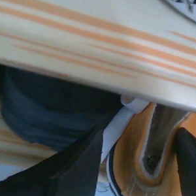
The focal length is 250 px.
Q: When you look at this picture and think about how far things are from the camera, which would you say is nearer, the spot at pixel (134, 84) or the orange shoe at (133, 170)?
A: That would be the spot at pixel (134, 84).
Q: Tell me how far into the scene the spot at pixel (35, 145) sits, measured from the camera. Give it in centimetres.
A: Close to 18.6 cm.
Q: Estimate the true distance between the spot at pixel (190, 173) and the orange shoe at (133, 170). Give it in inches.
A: They're about 2.0 in apart.
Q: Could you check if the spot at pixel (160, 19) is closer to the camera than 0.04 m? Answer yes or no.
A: no
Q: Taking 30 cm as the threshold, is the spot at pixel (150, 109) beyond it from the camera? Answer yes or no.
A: no
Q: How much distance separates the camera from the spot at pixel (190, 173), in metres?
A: Roughly 0.089 m from the viewpoint.
